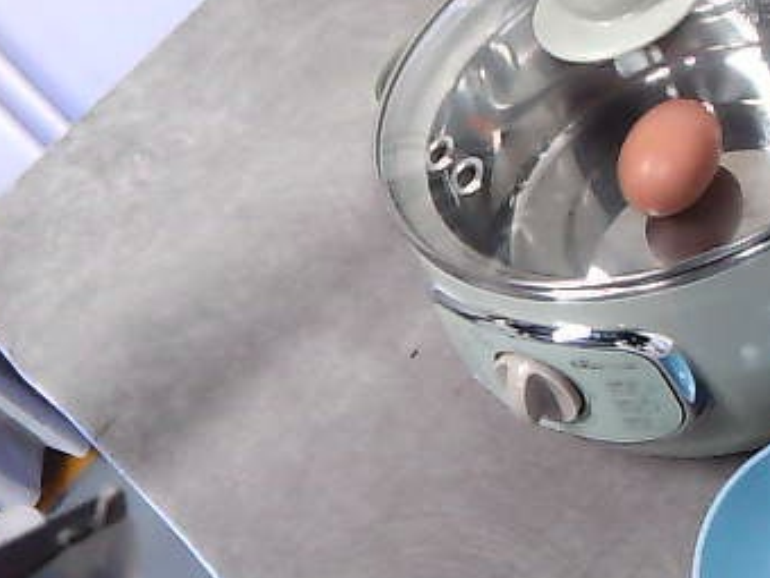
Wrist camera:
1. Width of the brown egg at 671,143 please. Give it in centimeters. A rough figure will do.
About 4 centimeters
